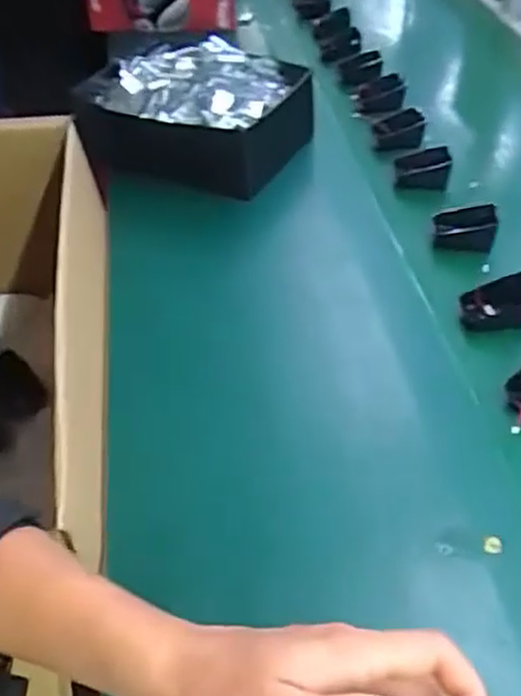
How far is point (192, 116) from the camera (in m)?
0.809
